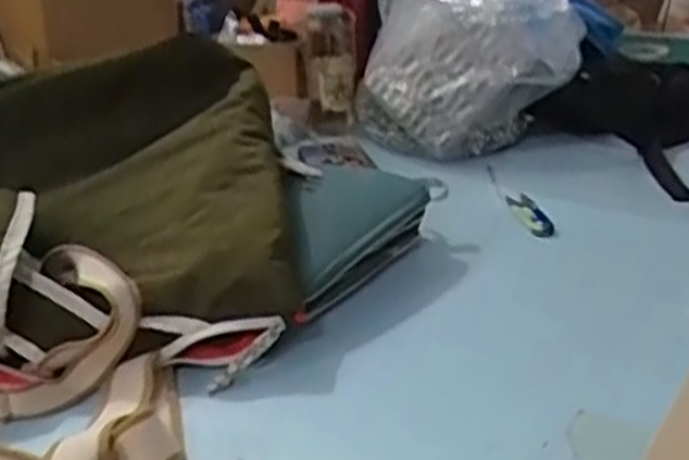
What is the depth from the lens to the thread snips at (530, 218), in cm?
87.4
